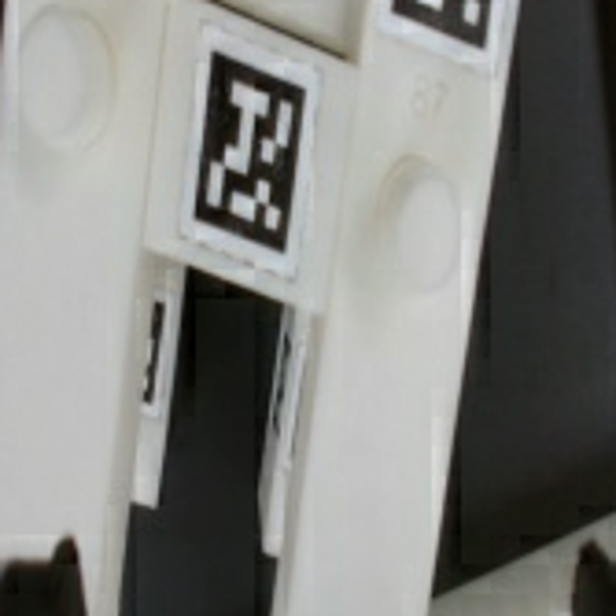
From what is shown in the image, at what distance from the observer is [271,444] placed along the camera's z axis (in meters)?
0.21

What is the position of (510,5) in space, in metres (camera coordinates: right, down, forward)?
(0.041, -0.035, 0.120)

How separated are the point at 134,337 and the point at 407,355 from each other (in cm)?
5.8

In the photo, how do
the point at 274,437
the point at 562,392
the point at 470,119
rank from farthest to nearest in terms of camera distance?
the point at 562,392
the point at 274,437
the point at 470,119

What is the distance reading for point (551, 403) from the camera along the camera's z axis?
234 mm

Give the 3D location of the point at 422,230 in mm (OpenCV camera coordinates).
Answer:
(21, -8, 108)

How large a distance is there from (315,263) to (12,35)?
0.214ft

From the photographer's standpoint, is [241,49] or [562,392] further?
[562,392]

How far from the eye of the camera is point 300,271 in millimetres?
122

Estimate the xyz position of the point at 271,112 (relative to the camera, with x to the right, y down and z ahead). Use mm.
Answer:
(-8, -23, 119)

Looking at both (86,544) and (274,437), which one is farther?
(274,437)

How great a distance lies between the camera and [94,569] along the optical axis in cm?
12.3

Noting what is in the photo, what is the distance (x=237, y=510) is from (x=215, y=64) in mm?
135

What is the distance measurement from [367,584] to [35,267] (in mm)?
79

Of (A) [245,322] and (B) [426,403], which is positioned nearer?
(B) [426,403]

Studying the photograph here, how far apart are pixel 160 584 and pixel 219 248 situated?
136 mm

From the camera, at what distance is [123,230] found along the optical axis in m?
0.12

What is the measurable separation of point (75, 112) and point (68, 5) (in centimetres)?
1.8

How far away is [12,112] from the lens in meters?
0.11

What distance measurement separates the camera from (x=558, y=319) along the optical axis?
23.1 cm

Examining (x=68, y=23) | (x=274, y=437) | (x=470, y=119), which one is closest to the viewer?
(x=68, y=23)

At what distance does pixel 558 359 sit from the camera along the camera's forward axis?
233 mm

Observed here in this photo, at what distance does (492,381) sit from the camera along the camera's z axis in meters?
0.23
